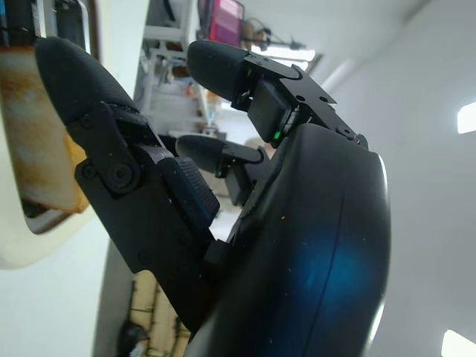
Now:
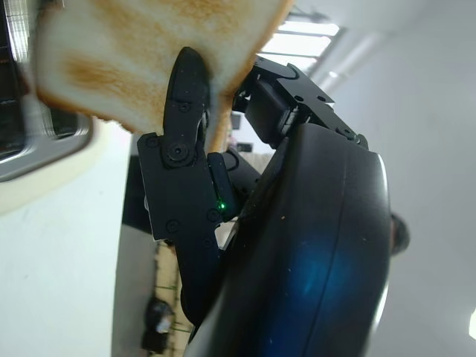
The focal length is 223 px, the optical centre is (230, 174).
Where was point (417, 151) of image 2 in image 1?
[389, 169]
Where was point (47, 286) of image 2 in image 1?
[38, 311]
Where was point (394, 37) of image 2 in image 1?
[366, 65]
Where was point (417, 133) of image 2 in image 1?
[389, 153]
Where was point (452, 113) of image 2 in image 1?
[420, 135]
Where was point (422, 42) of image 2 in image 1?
[392, 69]
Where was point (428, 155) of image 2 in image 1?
[399, 173]
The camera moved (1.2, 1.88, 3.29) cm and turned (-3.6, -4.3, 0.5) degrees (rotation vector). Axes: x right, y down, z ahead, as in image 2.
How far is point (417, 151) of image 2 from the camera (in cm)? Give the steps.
Match in image 1: (389, 169)
Lens distortion: small
Without the rotation = (389, 169) rotated by (3.6, 4.3, -0.5) degrees = (416, 153)
Shift in y = 153 - 151 = 2 px, too small to triangulate
Depth ≈ 220.6 cm
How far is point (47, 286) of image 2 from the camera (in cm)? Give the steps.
Match in image 1: (38, 311)
Lens distortion: too large to triangulate
Depth ≈ 34.4 cm
